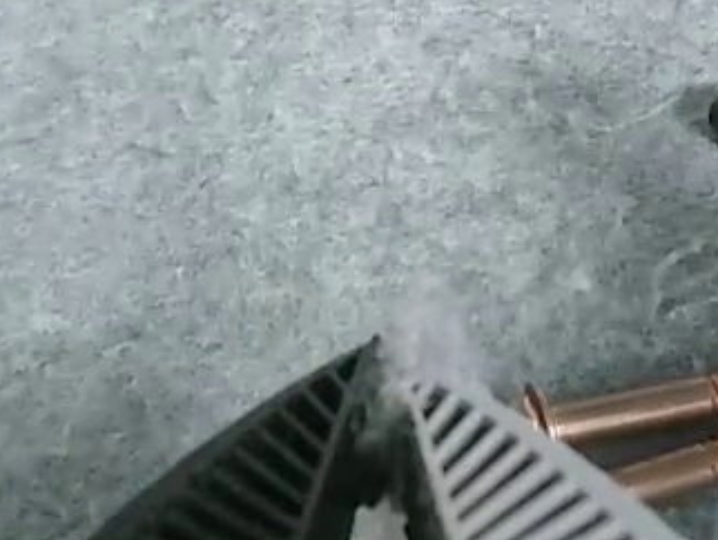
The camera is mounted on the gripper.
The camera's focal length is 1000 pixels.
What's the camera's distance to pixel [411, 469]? From the viewpoint of this photo, pixel [411, 469] is 11.6 cm away.
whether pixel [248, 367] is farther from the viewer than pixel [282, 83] No.
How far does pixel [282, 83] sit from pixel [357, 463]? Measured in 3D, the distance from pixel [357, 463] to pixel [282, 83] is 17.4 cm.
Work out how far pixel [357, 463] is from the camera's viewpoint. Relative to the camera, pixel [357, 463] sits at a depth of 12.1 cm.
